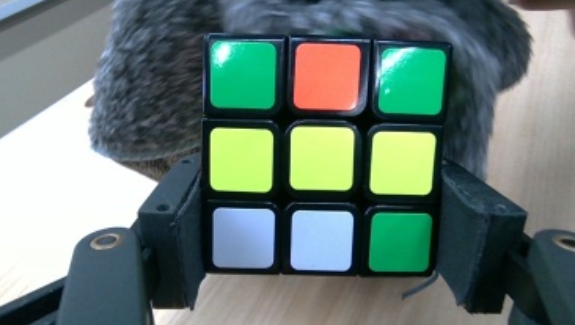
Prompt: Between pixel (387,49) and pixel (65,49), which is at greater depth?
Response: Pixel (65,49)

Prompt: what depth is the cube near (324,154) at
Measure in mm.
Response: 85 mm

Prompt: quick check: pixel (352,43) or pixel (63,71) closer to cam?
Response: Pixel (352,43)

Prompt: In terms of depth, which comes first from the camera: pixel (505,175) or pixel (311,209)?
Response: Pixel (311,209)

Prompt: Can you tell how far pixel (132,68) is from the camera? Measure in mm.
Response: 121 mm

